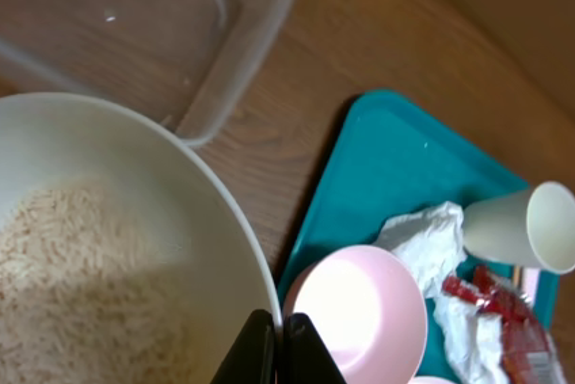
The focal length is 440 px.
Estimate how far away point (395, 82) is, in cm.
43.9
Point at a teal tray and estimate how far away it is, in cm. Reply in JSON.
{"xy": [403, 167], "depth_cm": 42.5}
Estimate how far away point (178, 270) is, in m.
0.13
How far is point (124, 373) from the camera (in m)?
0.13
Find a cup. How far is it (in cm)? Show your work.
Position in the image: (524, 227)
Endpoints: (524, 190), (524, 266)
Apparent size = 266 - 190 = 76 px
Physical size ≈ 6.5 cm
Depth = focal length × physical size / apparent size = 440 × 6.5 / 76 = 37.6 cm
